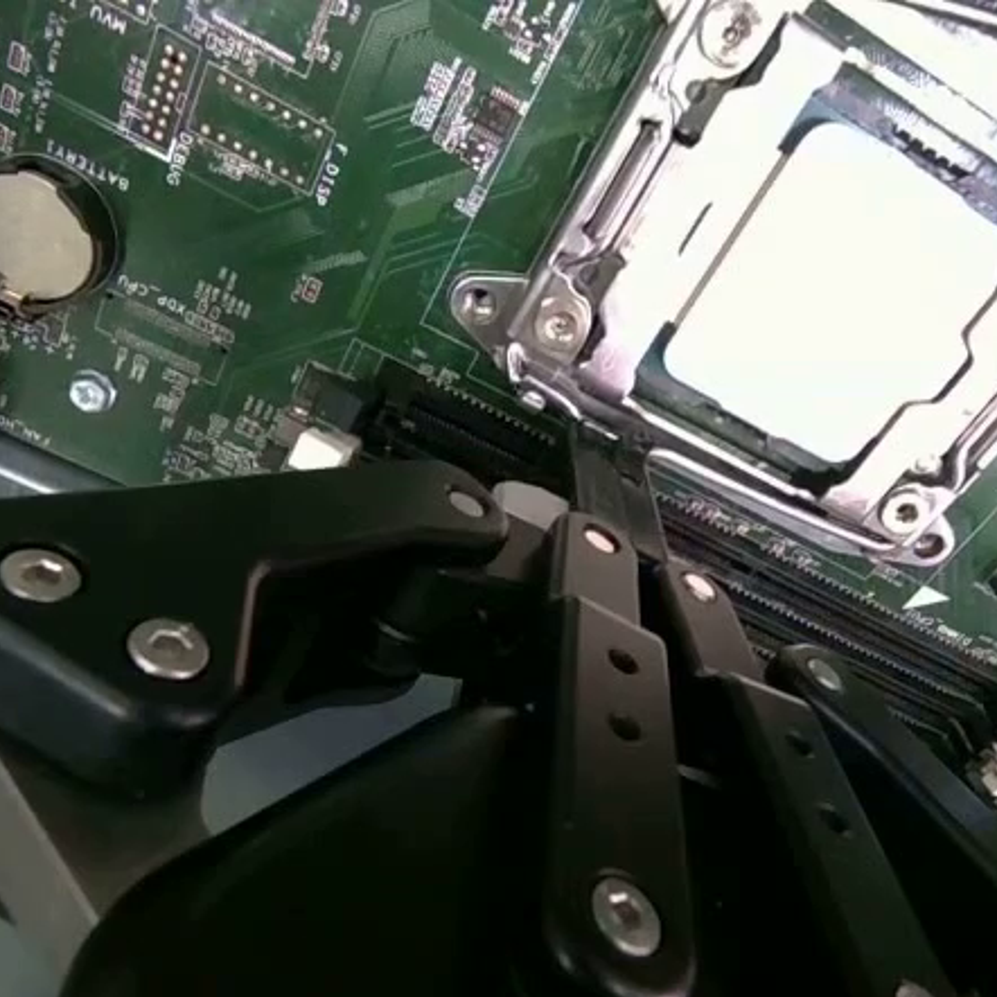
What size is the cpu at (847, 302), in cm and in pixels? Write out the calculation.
Real size ≈ 4.3 cm
Edge pixels: (764, 430), (930, 177)
Apparent size = sqrt((930 - 764)^2 + (430 - 177)^2) = 303 px
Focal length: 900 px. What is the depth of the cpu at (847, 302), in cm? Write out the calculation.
Distance = focal length * real size / apparent size = 900 * 4.3 / 303 = 12.8 cm
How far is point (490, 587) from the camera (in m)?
0.107
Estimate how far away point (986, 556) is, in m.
0.168
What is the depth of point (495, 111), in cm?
13.0
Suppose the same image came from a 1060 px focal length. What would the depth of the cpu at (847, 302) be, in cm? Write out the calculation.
Distance = focal length * real size / apparent size = 1060 * 4.3 / 303 = 15.0 cm
